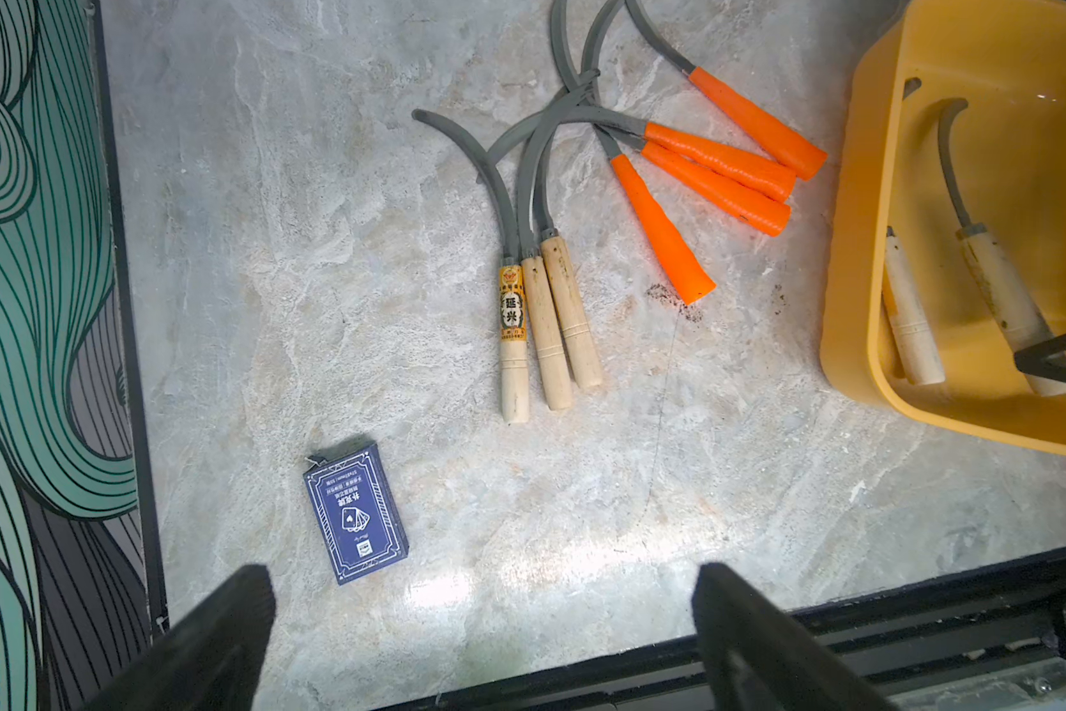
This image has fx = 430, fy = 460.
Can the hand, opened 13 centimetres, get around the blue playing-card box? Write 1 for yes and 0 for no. 1
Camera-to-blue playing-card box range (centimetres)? 35.8
